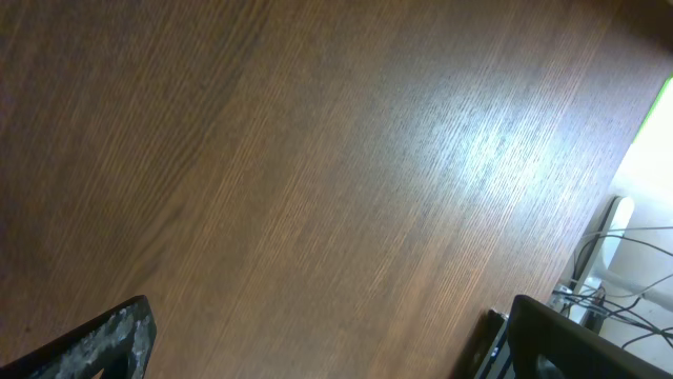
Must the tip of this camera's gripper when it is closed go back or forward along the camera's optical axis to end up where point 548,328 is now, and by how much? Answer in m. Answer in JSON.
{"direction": "back", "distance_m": 0.019}

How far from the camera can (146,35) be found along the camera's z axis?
0.254 m

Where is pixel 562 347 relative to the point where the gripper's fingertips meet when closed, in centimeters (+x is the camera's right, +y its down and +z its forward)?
(4.8, -0.1, -2.4)

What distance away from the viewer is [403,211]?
31.6 centimetres

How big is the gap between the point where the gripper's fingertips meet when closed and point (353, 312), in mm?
243

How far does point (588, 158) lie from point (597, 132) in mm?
28

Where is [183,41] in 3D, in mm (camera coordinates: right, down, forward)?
(-115, -112, 259)

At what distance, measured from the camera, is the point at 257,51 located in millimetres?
270

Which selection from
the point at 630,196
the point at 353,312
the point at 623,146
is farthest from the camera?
the point at 630,196

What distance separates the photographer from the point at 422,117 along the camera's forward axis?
305 mm

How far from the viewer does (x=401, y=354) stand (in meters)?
0.341

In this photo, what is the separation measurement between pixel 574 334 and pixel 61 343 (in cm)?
10.3

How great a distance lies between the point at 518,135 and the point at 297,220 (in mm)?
227

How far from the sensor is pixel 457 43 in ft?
0.988

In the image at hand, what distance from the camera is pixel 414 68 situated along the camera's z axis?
297 mm

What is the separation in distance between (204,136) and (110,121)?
69 millimetres

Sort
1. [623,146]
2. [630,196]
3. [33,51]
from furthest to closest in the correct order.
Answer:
[630,196]
[623,146]
[33,51]

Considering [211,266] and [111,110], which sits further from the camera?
[211,266]

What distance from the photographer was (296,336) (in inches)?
12.42

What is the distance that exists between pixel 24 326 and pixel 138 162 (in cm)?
16.0

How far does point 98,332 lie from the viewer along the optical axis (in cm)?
7.3

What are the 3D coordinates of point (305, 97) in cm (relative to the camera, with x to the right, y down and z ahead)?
(-2.3, -7.5, 28.3)

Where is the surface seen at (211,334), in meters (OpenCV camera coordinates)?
(-0.107, 0.129, 0.300)

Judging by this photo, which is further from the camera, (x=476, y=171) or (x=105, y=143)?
(x=476, y=171)

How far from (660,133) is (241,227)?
1633mm

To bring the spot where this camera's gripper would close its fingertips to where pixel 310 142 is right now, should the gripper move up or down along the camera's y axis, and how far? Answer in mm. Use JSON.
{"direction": "up", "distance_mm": 73}

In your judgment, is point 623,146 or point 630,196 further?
point 630,196
